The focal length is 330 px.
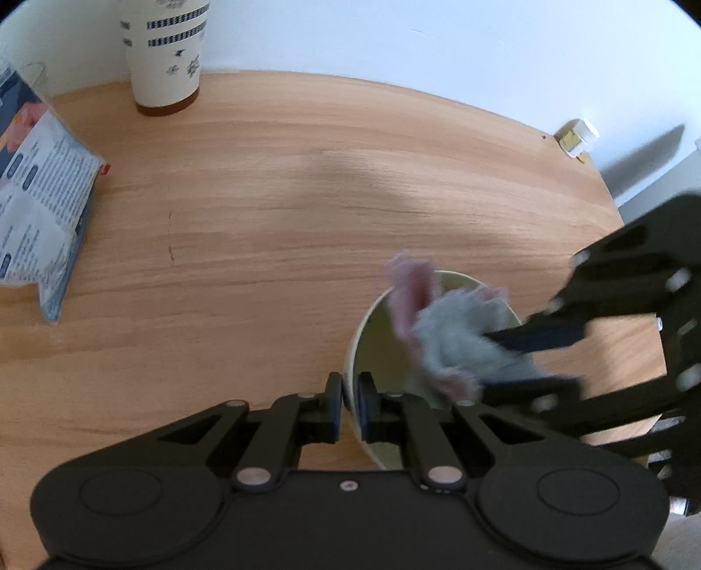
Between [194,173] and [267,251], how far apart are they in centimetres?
9.3

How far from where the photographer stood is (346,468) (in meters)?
0.188

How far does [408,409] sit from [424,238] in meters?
0.197

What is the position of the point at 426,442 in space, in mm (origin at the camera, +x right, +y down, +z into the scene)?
(18, 34, 71)

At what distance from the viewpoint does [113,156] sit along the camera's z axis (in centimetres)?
20.7

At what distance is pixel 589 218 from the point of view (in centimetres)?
38.3

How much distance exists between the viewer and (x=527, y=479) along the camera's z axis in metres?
0.051

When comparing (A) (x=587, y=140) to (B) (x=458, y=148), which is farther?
(A) (x=587, y=140)

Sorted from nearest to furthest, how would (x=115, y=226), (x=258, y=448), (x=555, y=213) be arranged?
(x=258, y=448)
(x=115, y=226)
(x=555, y=213)

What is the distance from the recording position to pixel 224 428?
7.5 cm

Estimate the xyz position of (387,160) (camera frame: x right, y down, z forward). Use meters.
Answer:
(0.034, -0.129, 0.286)

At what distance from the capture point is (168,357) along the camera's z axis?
18.0 centimetres

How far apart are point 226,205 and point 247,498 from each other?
0.217 m

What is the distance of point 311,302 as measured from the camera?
0.722ft

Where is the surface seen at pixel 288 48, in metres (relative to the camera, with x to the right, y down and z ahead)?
(-0.065, -0.265, 0.268)

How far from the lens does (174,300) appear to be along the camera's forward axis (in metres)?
0.192

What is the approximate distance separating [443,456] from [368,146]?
285 mm

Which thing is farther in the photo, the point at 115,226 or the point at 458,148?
the point at 458,148

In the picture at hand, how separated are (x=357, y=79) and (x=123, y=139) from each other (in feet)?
0.869

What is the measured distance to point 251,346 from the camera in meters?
0.198

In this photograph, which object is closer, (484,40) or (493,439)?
(493,439)

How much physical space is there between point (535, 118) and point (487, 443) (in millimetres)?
527

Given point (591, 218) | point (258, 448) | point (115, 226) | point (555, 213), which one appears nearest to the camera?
point (258, 448)
